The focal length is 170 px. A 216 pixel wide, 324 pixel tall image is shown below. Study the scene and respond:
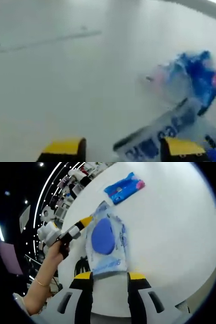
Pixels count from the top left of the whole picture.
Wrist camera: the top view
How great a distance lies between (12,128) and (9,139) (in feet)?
0.04

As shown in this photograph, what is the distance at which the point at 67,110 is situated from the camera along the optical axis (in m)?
0.16

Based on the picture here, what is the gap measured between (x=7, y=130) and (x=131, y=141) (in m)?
0.11

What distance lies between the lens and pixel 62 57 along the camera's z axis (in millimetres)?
246

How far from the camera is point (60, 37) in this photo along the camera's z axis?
11.86 inches

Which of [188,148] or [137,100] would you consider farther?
[137,100]

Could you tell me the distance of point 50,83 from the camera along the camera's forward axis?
0.626 feet

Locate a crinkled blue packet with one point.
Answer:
(190, 76)

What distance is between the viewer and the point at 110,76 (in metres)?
0.22

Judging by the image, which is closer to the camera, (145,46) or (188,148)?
(188,148)

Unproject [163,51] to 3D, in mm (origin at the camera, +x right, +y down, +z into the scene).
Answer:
(115, -60, 328)

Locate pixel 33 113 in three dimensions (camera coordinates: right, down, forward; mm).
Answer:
(-73, 32, 150)

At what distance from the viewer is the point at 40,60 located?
0.23 m

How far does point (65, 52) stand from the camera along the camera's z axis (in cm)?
25.8

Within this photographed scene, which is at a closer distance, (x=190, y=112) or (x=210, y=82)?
(x=190, y=112)

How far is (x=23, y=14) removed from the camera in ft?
1.32

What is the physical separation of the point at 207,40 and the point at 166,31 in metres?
0.17

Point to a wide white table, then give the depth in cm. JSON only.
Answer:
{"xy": [21, 88], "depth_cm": 17.4}

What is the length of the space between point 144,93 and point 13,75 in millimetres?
168
